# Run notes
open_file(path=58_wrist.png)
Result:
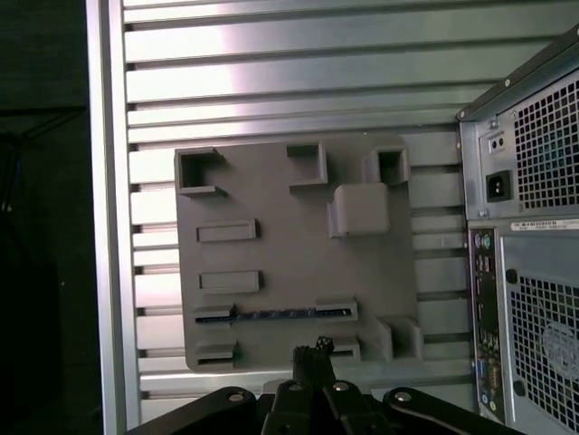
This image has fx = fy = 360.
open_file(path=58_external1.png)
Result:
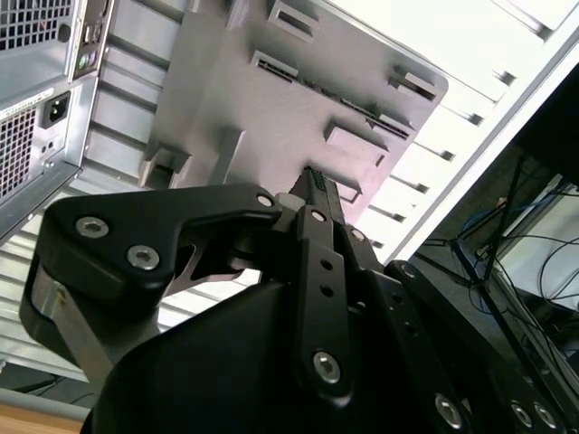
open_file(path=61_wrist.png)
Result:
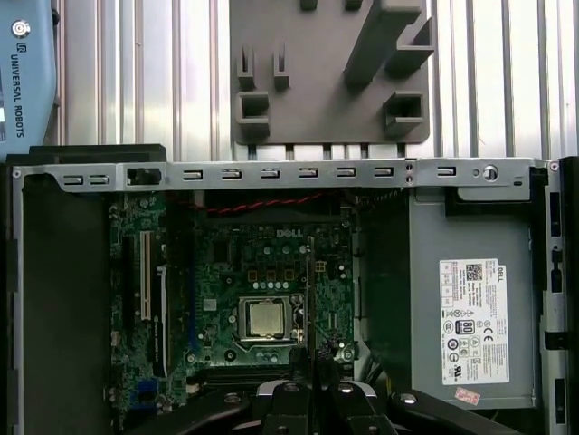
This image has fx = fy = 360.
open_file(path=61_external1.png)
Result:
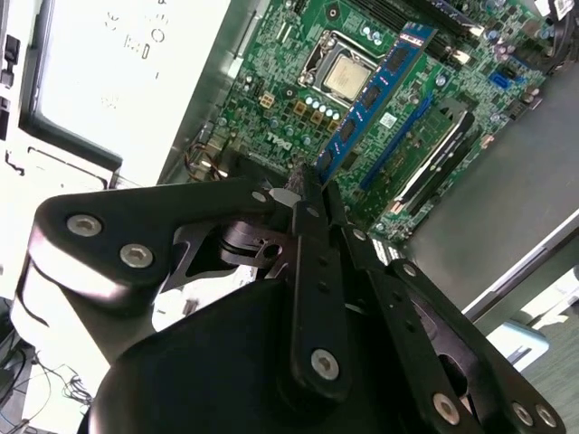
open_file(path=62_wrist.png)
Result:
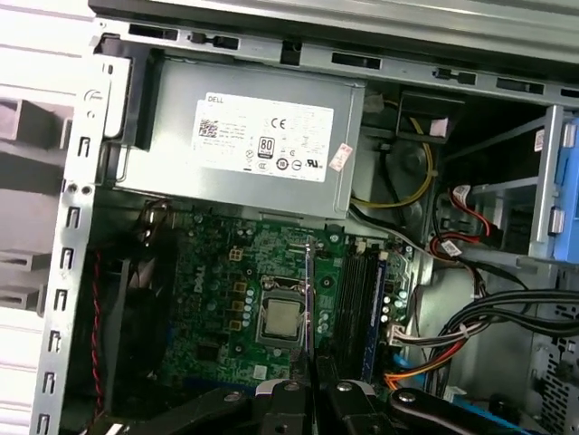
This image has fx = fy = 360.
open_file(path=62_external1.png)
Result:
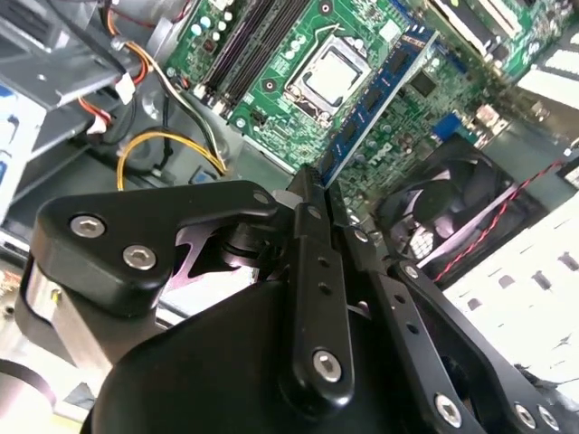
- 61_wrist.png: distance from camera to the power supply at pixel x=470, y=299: 22.2 cm
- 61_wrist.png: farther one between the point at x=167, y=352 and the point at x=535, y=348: the point at x=167, y=352
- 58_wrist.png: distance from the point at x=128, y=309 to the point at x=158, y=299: 3.0 cm
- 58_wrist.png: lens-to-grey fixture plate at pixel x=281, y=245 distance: 33.3 cm
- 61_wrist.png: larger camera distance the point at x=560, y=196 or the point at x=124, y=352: the point at x=124, y=352
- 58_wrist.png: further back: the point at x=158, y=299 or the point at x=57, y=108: the point at x=57, y=108
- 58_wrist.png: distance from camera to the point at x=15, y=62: 112.9 cm
